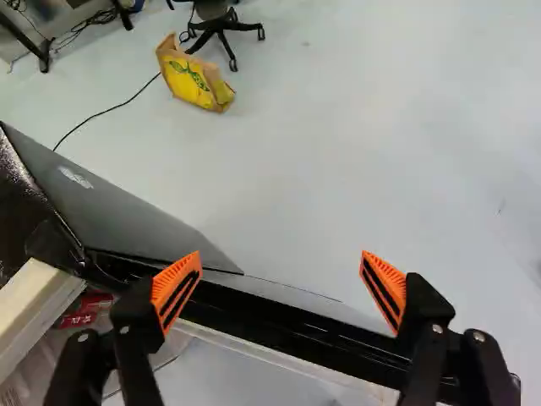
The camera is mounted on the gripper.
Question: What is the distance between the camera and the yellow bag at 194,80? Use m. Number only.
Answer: 1.247

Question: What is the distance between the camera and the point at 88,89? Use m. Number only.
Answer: 1.595

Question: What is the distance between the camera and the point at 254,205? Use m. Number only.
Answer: 1.114

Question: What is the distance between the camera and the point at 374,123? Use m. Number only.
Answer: 1.217

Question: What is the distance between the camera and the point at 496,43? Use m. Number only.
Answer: 1.340

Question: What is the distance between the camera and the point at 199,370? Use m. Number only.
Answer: 0.868

